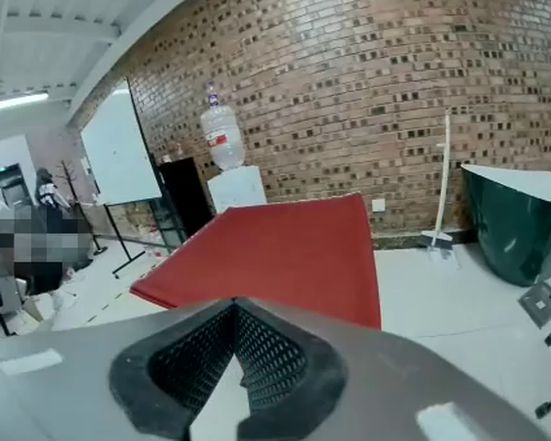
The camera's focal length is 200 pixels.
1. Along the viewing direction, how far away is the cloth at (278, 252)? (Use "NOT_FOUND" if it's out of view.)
Looking through the camera, the cloth at (278, 252) is about 52 cm away.
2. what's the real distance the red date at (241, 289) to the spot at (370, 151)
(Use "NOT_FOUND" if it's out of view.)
NOT_FOUND
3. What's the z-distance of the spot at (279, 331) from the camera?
The z-distance from the camera to the spot at (279, 331) is 8 cm.
